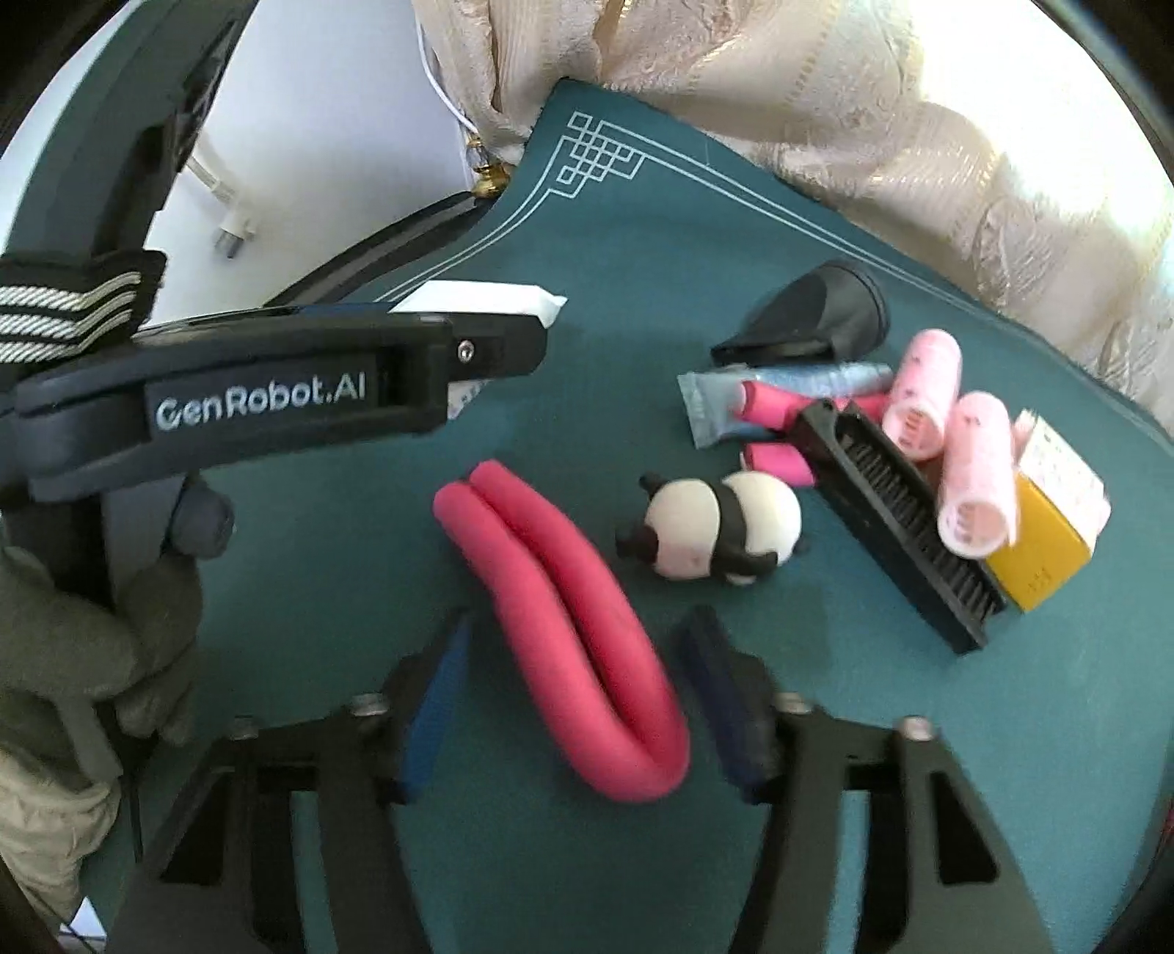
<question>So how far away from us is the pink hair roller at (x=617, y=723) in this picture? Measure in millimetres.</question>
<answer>88mm.</answer>
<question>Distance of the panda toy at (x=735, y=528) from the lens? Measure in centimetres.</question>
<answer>10.9cm.</answer>
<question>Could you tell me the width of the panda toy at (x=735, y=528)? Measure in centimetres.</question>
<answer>2.5cm.</answer>
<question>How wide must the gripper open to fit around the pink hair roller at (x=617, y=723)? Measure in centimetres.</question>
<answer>3.0cm.</answer>
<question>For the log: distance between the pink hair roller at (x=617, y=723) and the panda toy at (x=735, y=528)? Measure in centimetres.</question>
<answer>5.6cm.</answer>
